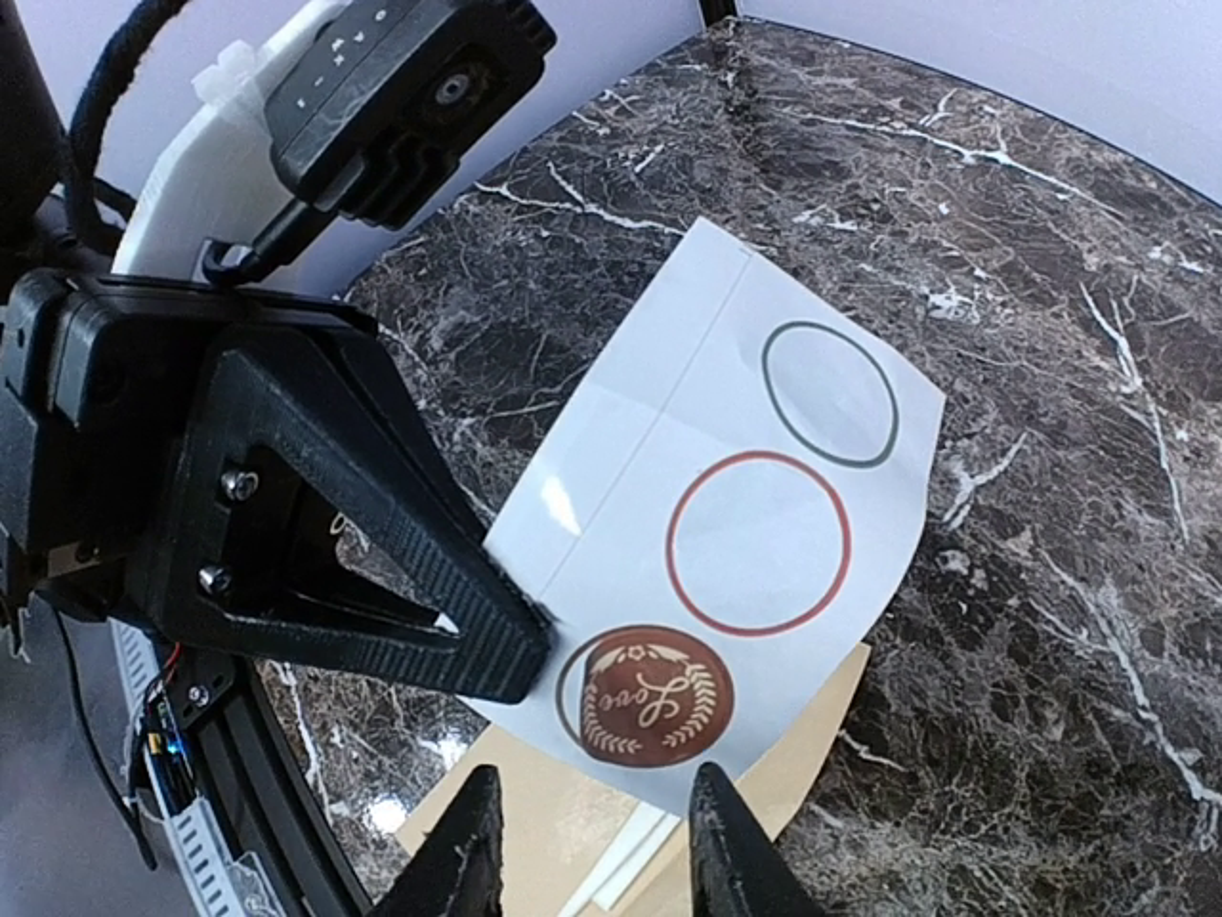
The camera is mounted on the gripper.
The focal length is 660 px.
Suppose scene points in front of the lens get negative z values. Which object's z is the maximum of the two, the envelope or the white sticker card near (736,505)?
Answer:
The white sticker card.
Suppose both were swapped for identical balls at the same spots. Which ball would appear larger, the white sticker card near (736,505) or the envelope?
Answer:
The white sticker card.
